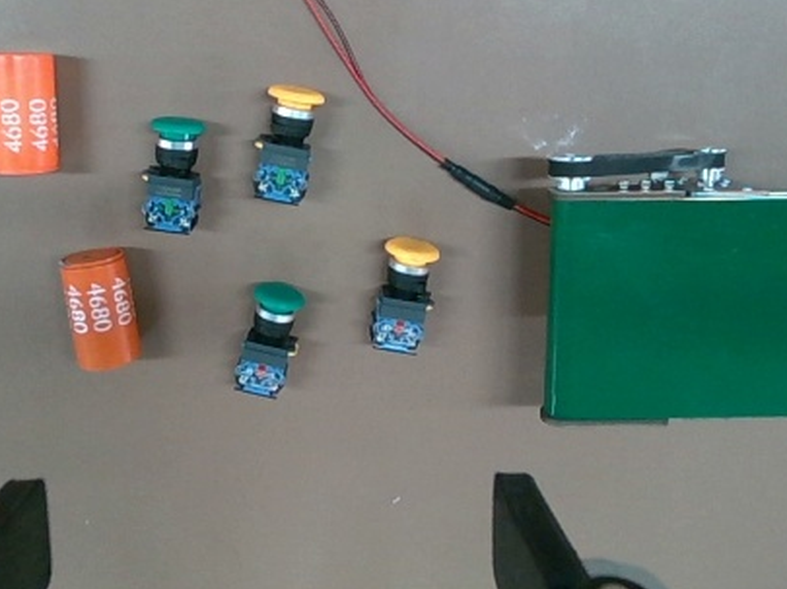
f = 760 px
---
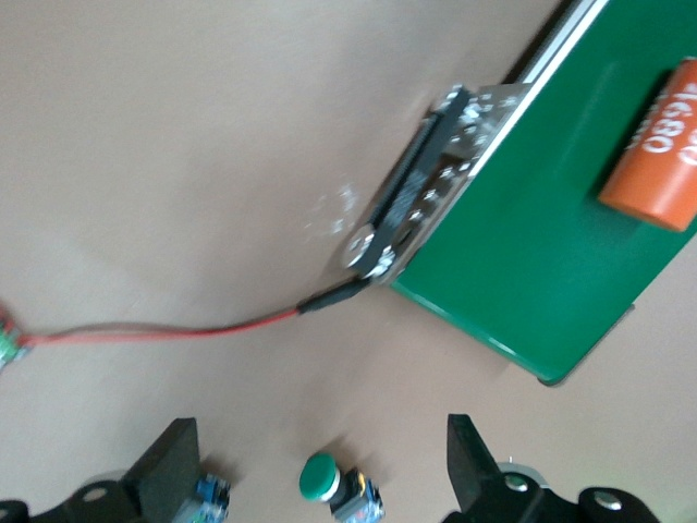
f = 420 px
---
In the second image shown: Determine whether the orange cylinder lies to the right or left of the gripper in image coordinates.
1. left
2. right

2. right

